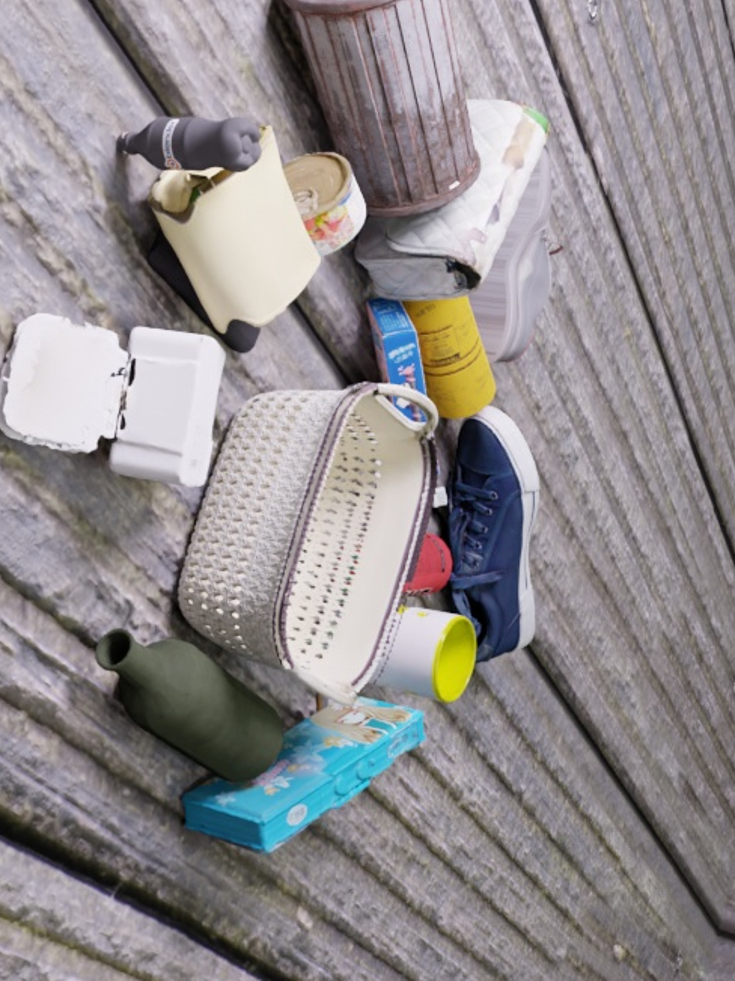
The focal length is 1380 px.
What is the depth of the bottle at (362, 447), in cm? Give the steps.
Edge pixels: (367, 396), (373, 488)
Physical size across the line of sight ≈ 8.5 cm
Size in pixels = √((373 − 367)² + (488 − 396)²) = 92 px
Distance = focal length × physical size ÷ size in pixels = 1380 × 8.5 ÷ 92 = 127.5 cm
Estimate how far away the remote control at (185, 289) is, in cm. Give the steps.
Edge pixels: (149, 244), (254, 347)
Physical size across the line of sight ≈ 11.2 cm
Size in pixels = √((254 − 149)² + (347 − 244)²) = 147 px
Distance = focal length × physical size ÷ size in pixels = 1380 × 11.2 ÷ 147 = 105.1 cm
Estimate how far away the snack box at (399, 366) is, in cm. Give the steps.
Edge pixels: (386, 298), (411, 419)
Physical size across the line of sight ≈ 11.4 cm
Size in pixels = √((411 − 386)² + (419 − 298)²) = 124 px
Distance = focal length × physical size ÷ size in pixels = 1380 × 11.4 ÷ 124 = 126.9 cm
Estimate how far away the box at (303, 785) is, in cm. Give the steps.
Edge pixels: (207, 835), (413, 708)
Physical size across the line of sight ≈ 20.7 cm
Size in pixels = √((413 − 207)² + (835 − 708)²) = 242 px
Distance = focal length × physical size ÷ size in pixels = 1380 × 20.7 ÷ 242 = 118.0 cm
